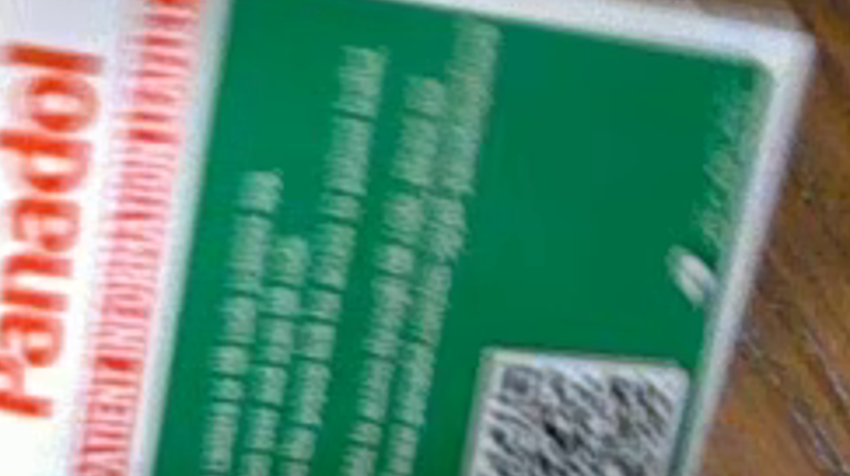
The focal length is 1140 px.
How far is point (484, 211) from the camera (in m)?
0.069
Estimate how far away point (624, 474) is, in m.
0.074
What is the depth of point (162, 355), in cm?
7.0
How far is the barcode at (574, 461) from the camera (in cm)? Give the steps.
Physical span ≈ 1.3 cm
Endpoints: (475, 447), (665, 474)
Span in pixels = √((665 − 475)² + (474 − 447)²) = 192 px
Distance from the camera = focal length × physical span / span in pixels = 1140 × 1.3 / 192 = 7.7 cm
